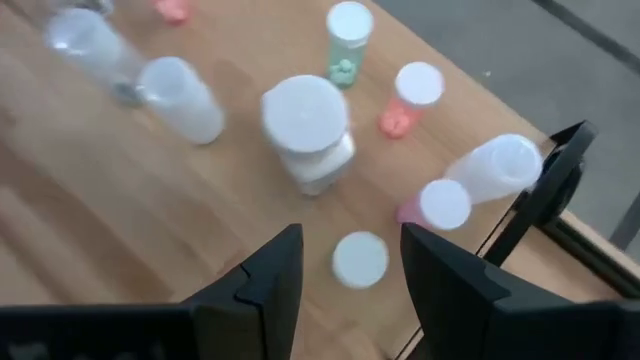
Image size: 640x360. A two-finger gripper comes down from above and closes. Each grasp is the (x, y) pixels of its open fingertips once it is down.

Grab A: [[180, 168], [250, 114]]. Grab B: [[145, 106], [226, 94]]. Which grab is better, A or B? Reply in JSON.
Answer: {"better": "B", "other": "misses"}

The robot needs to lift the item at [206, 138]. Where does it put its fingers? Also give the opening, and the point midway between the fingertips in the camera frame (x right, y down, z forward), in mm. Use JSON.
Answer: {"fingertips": [[151, 133], [221, 81]], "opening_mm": 53, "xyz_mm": [-88, -46, 202]}

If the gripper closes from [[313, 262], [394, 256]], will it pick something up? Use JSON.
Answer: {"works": true}

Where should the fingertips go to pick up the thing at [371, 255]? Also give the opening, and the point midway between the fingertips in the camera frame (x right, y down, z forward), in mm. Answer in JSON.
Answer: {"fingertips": [[346, 300], [360, 217]], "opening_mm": 48, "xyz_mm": [16, 45, 188]}

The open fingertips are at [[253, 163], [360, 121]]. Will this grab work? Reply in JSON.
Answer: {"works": true}

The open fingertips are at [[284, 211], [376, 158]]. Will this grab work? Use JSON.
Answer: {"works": false, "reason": "slips"}

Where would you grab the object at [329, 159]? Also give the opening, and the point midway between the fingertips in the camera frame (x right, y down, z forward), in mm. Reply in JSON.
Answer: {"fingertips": [[250, 141], [371, 140]], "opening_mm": 67, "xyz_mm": [-8, -22, 178]}

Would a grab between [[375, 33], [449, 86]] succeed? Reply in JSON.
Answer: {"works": false, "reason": "slips"}

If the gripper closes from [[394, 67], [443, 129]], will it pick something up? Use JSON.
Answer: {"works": true}

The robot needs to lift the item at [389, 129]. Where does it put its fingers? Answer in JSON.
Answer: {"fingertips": [[373, 86], [437, 126]]}

